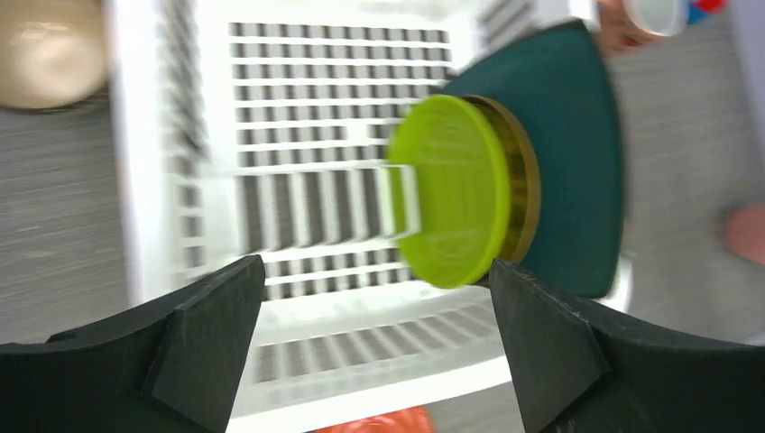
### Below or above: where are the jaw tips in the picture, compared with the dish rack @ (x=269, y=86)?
below

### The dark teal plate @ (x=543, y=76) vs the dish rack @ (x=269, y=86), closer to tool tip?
the dark teal plate

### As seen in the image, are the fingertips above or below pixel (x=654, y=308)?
above

